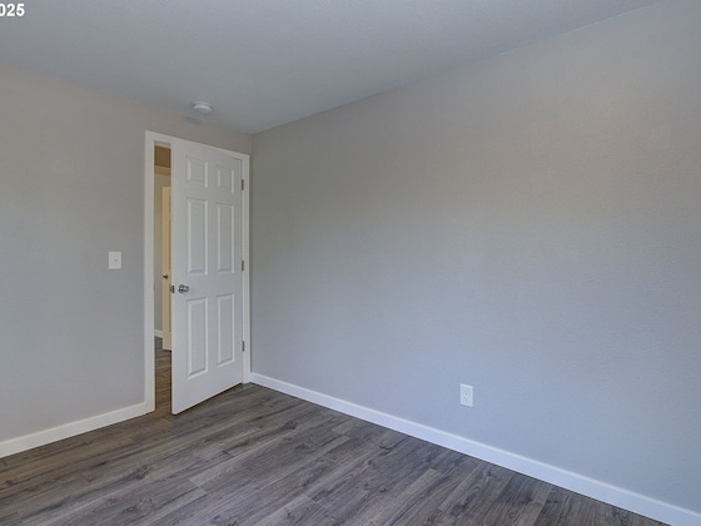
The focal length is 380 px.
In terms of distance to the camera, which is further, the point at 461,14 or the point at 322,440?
the point at 322,440

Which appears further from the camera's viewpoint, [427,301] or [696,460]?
[427,301]

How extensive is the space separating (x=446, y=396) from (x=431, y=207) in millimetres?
1192

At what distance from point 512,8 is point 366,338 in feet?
6.91

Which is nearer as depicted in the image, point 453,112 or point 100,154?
point 453,112

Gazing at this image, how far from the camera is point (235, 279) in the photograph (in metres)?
3.47

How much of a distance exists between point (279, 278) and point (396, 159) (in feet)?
4.85

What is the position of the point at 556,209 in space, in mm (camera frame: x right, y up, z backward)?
(1075, 277, -1914)

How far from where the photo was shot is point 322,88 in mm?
2563

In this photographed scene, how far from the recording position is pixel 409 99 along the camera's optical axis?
248 cm

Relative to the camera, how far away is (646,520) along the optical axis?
1654 millimetres

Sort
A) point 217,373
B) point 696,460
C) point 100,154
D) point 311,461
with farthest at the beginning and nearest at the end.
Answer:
1. point 217,373
2. point 100,154
3. point 311,461
4. point 696,460

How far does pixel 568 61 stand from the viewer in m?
1.87

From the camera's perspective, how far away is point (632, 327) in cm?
171

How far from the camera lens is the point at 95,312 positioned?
2679 millimetres

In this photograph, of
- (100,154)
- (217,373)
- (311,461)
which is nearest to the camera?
(311,461)

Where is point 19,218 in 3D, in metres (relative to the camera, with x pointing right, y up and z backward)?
(-2.00, 0.27, -2.38)

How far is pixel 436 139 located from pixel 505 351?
1.34m

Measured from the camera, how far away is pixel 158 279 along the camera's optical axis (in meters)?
5.11

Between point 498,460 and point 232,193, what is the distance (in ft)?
9.49

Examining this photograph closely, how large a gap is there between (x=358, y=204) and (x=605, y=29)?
5.51 ft

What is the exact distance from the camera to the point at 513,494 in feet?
6.16

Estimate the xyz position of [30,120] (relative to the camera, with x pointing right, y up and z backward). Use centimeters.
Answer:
(-196, 87, -241)
